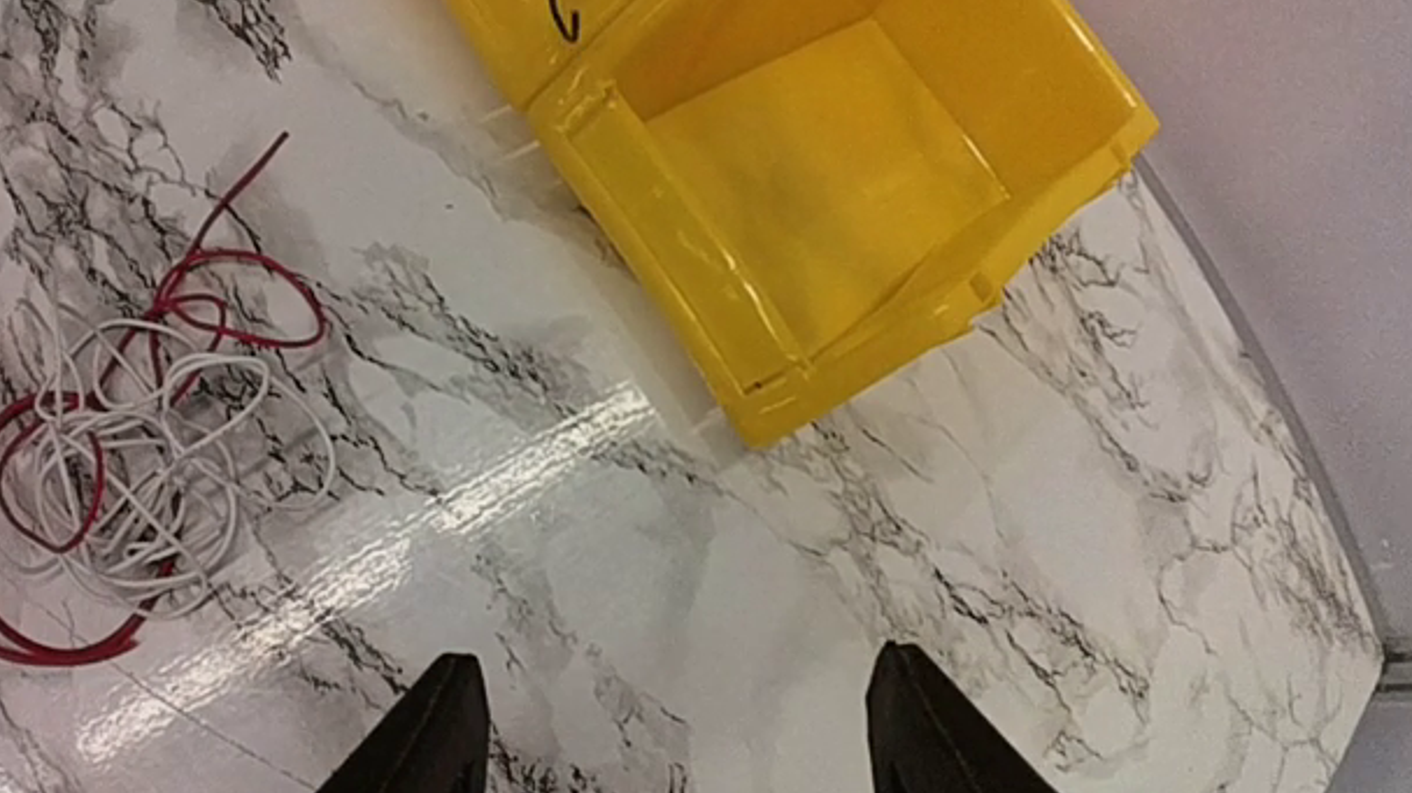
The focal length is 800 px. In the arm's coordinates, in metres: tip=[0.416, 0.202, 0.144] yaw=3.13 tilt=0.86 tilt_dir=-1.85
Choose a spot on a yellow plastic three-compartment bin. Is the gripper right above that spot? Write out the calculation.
Yellow plastic three-compartment bin: pixel (829, 105)
Where the gripper would land: (543, 632)
Gap right in the picture ~ 0.100 m
Gap up in the picture ~ 0.185 m
Picture right, in the arm's axes = (cos(yaw), sin(yaw)) = (cos(3.13), sin(3.13)) = (-1.000, 0.012)
Picture up, in the arm's axes = (-sin(yaw), cos(yaw)) = (-0.012, -1.000)
Move = gap right * picture right + gap up * picture up = 0.100 * (-1.000, 0.012) + 0.185 * (-0.012, -1.000) = (-0.102, -0.184) m
Goal = tip + move = (0.416, 0.202) + (-0.102, -0.184) = (0.314, 0.018) m
Distance to move = sqrt((-0.102)**2 + (-0.184)**2) = 0.210 m
Lined up (within 0.02 m)? 0.210 >= 0.02, so no
